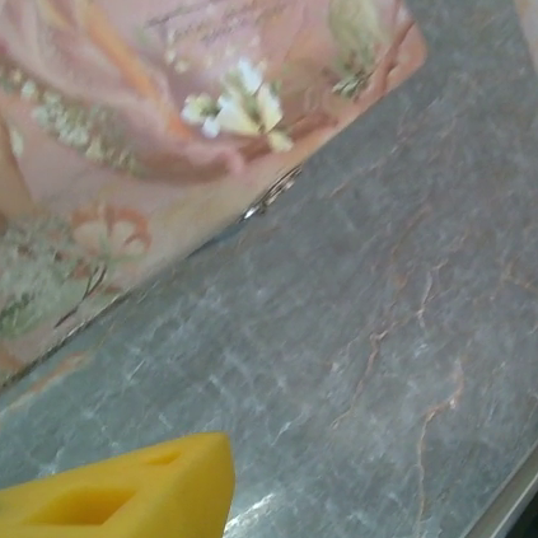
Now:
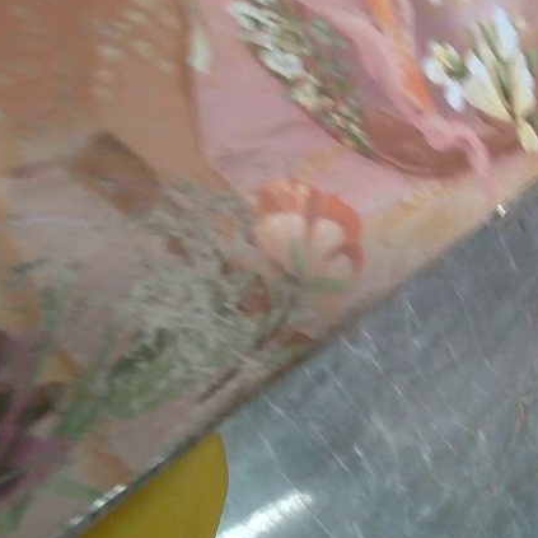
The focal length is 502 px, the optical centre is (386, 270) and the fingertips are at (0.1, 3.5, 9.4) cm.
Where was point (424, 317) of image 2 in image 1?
[266, 273]
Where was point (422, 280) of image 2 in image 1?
[261, 244]
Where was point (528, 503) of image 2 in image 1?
[391, 419]
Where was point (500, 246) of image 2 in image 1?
[336, 212]
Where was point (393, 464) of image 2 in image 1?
[249, 390]
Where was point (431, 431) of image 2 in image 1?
[284, 363]
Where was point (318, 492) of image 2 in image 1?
[182, 413]
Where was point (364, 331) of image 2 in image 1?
[212, 286]
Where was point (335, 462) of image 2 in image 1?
[193, 389]
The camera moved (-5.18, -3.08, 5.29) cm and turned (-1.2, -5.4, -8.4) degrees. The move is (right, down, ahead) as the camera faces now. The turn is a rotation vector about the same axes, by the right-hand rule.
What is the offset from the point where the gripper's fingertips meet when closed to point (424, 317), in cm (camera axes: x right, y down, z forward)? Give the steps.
Match in image 1: (266, 273)
Lens distortion: small
Corrected for the turn = (266, 273) rotated by (1.2, 5.4, 8.4) degrees = (316, 249)
Shift in x = 316 - 424 = -108 px
Pixels from centre = 316 - 386 = -70 px
Depth = (focal length * move right - pixels from centre * move ahead) / shift = (502 * (-5.18) - (-70) * 5.29) / (-108) = (-2600.36 - (-370.3)) / (-108) = -2230.06 / (-108) = 20.6 cm
Right of the camera = (x - centre x) * depth / focal length = (424 - 386) * 20.6 / 502 = 1.6 cm
Down from the camera = (y - centre y) * depth / focal length = (317 - 270) * 20.6 / 502 = 1.9 cm
Offset = (right, down, depth) - fingertips = (1.6, 1.9, 20.6) - (0.1, 3.5, 9.4) = (1.5, -1.6, 11.2) cm
If I closed now, would that point be between the fingertips? no
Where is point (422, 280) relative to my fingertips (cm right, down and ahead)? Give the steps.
Match in image 1: (261, 244)
Lens distortion: small
Corrected for the turn = (261, 244) rotated by (1.2, 5.4, 8.4) degrees = (316, 220)
Shift in x = 316 - 422 = -106 px
Pixels from centre = 316 - 386 = -70 px
Depth = (focal length * move right - pixels from centre * move ahead) / shift = (502 * (-5.18) - (-70) * 5.29) / (-106) = (-2600.36 - (-370.3)) / (-106) = -2230.06 / (-106) = 21.0 cm
Right of the camera = (x - centre x) * depth / focal length = (422 - 386) * 21.0 / 502 = 1.5 cm
Down from the camera = (y - centre y) * depth / focal length = (280 - 270) * 21.0 / 502 = 0.4 cm
Offset = (right, down, depth) - fingertips = (1.5, 0.4, 21.0) - (0.1, 3.5, 9.4) = (1.4, -3.1, 11.6) cm
If I closed now, would that point be between the fingertips? no
